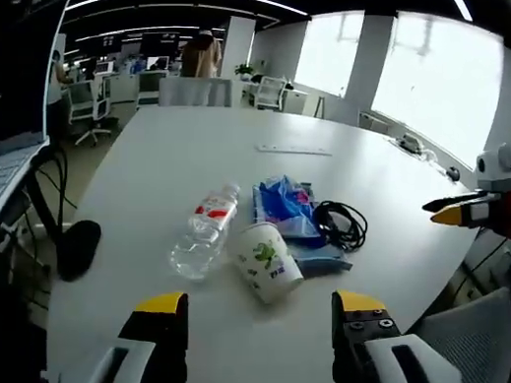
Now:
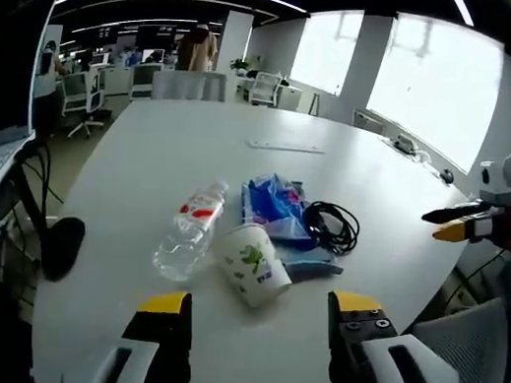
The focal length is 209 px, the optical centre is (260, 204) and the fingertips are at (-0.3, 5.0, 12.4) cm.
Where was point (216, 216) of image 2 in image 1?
[230, 217]
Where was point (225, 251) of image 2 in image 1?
[239, 249]
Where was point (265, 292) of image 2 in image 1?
[277, 288]
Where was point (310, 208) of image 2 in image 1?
[319, 207]
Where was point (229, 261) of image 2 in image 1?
[243, 259]
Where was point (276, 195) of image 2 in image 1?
[286, 196]
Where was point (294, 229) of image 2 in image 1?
[305, 228]
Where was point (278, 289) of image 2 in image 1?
[290, 285]
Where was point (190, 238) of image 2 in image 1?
[206, 237]
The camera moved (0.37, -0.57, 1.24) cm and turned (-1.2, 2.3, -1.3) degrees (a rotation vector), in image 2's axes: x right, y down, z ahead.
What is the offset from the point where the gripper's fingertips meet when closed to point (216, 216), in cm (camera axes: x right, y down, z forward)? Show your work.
Same point in image 1: (230, 217)
Lens distortion: small
Corrected for the turn = (230, 217) rotated by (1.2, -2.3, 1.3) degrees = (221, 212)
Shift in x = 221 - 216 = 5 px, too small to triangulate
Estimated depth ≈ 26.2 cm
Right of the camera = (x - centre x) · depth / focal length = (216 - 260) · 26.2 / 209 = -5.5 cm
Down from the camera = (y - centre y) · depth / focal length = (216 - 204) · 26.2 / 209 = 1.5 cm
From the fingertips = (right, down, depth) - fingertips = (-5.5, 1.5, 26.2) - (-0.3, 5.0, 12.4) = (-5.2, -3.5, 13.8) cm
Between the fingers? no
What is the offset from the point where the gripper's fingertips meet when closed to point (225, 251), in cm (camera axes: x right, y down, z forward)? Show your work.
Same point in image 1: (239, 249)
Lens distortion: small
Corrected for the turn = (239, 249) rotated by (1.2, -2.3, 1.3) degrees = (230, 244)
Shift in y = 244 - 251 = -7 px, too small to triangulate
Estimated depth ≈ 22.2 cm
Right of the camera ≈ -3.7 cm
Down from the camera ≈ 5.2 cm
From the fingertips = (right, down, depth) - fingertips = (-3.7, 5.2, 22.2) - (-0.3, 5.0, 12.4) = (-3.4, 0.2, 9.8) cm
Between the fingers? no
